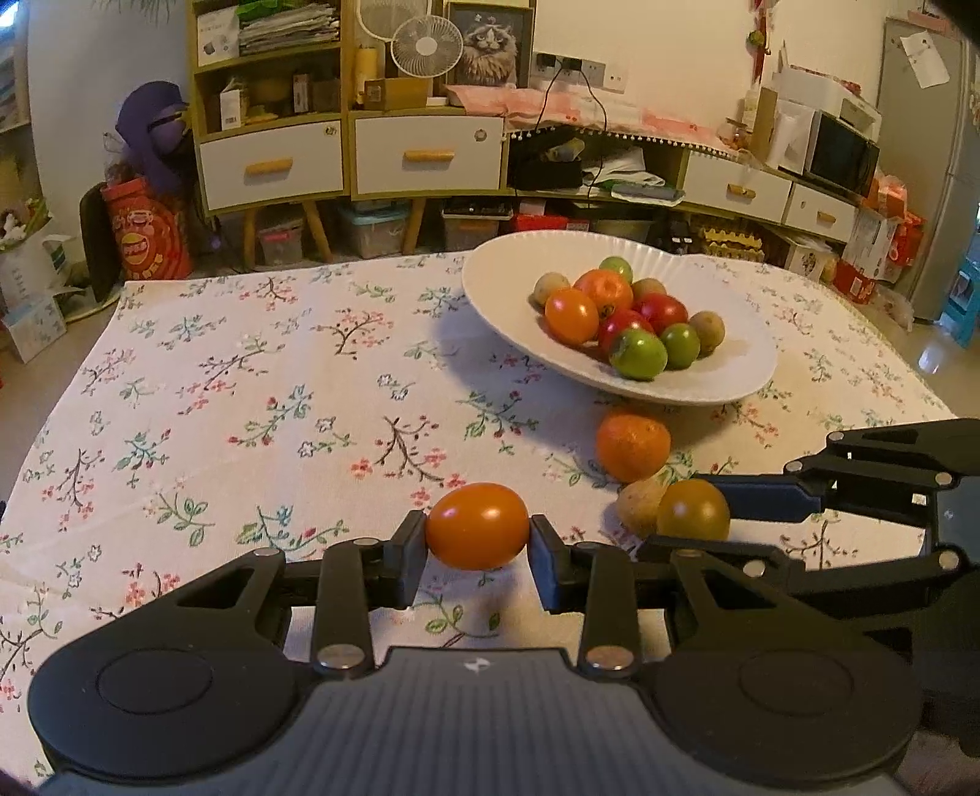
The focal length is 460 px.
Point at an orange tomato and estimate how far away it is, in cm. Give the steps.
Pixel: (476, 525)
Edges: (477, 482), (477, 570)
Size in pixels = 570 − 482 = 88 px
Physical size ≈ 2.9 cm
Depth = focal length × physical size ÷ size in pixels = 460 × 2.9 ÷ 88 = 15.2 cm
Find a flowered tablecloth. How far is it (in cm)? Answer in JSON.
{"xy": [258, 392], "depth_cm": 24.5}
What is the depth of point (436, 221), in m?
1.170
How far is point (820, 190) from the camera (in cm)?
113.5
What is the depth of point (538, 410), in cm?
24.7
